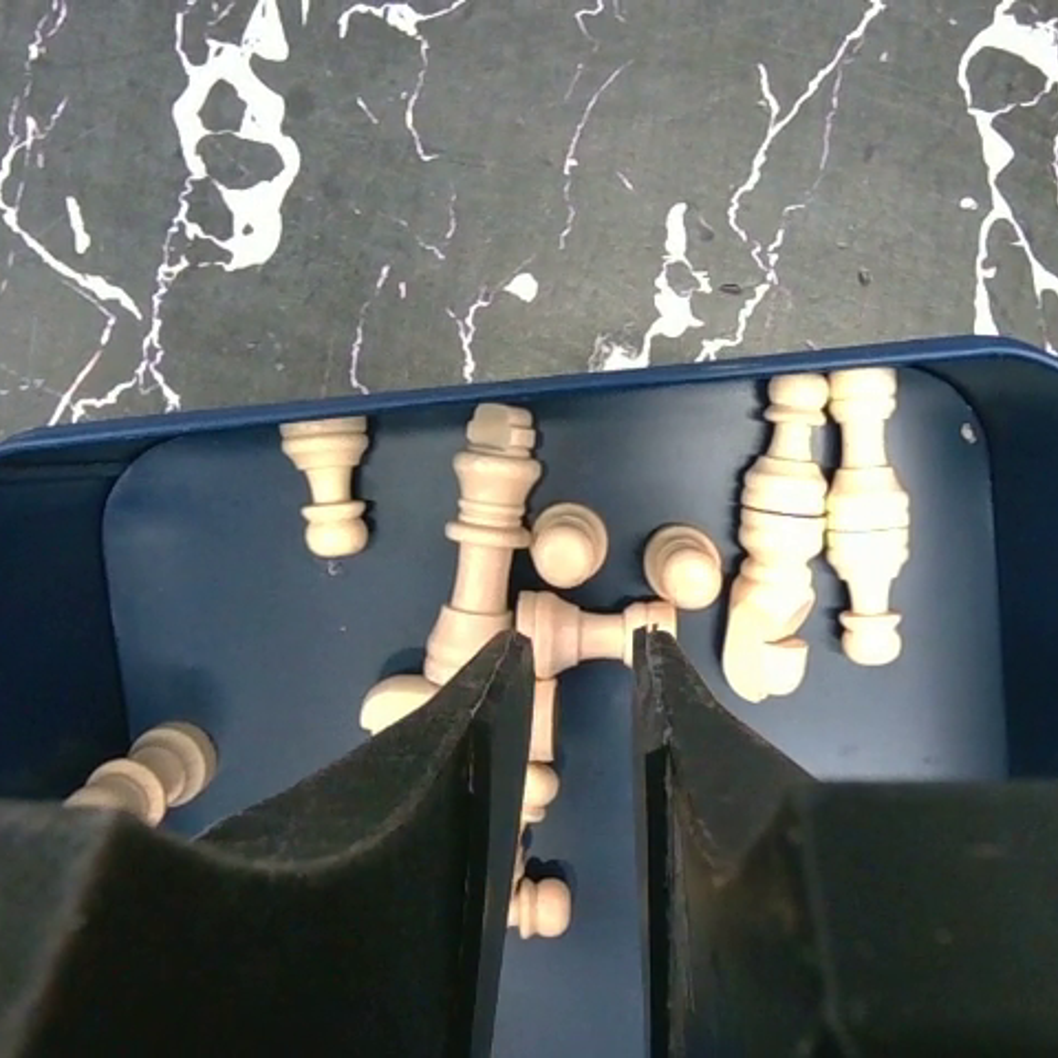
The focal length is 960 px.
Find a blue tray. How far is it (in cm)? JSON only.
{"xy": [126, 600], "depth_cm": 19.6}
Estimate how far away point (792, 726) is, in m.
0.201
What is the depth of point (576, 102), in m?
0.191
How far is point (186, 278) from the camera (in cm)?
19.3
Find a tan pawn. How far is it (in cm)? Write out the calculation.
Pixel: (567, 549)
Opposite edges: (532, 545), (607, 545)
Apparent size = 607 - 532 = 75 px
Actual size ≈ 1.5 cm
Distance = focal length × actual size / apparent size = 960 × 1.5 / 75 = 19.2 cm
